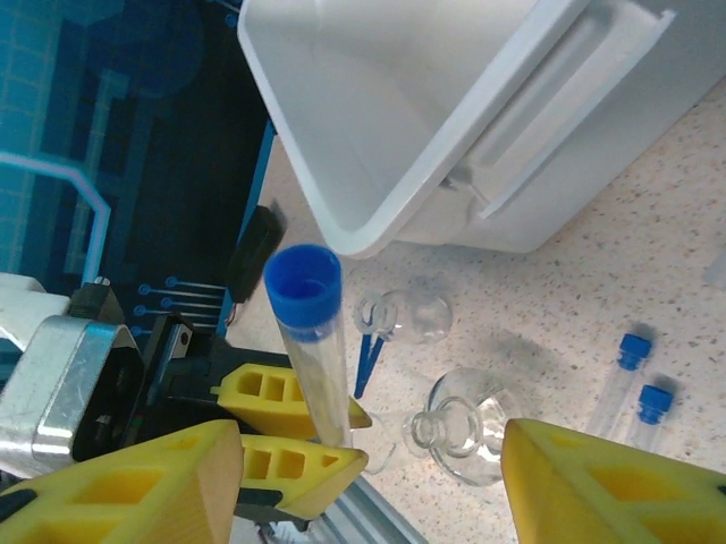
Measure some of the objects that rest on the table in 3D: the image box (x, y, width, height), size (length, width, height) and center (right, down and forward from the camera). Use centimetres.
- clear glass flask: [354, 289, 99, 56]; [3.9, 3.5, 7.4]; [3.7, 3.7, 37.8] cm

